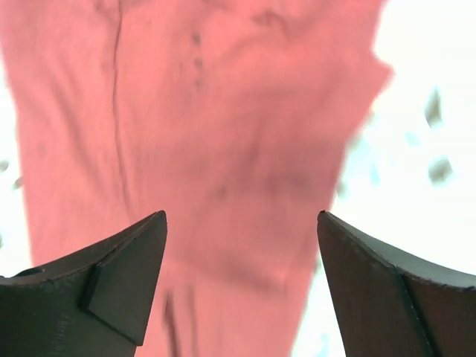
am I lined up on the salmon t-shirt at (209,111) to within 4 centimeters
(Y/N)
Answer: Y
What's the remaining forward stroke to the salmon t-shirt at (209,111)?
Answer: approx. 4.0 inches
